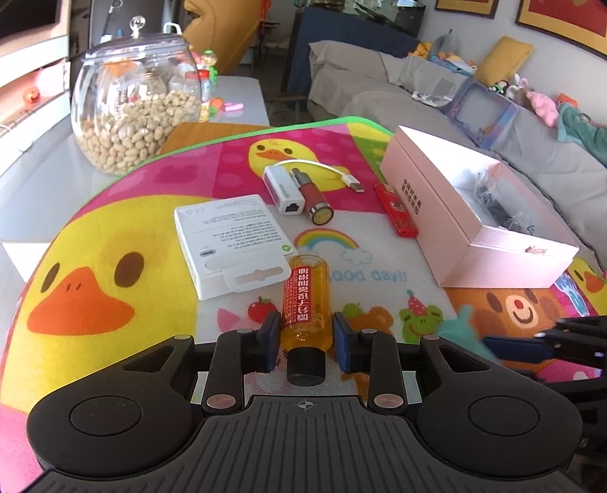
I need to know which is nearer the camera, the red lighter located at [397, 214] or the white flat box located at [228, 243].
the white flat box
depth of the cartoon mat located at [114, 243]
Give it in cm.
18.5 centimeters
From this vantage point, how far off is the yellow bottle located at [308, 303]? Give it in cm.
14.8 centimeters
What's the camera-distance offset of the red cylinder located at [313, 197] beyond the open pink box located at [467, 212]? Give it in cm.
5.4 centimeters
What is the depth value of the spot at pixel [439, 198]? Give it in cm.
22.9 centimeters
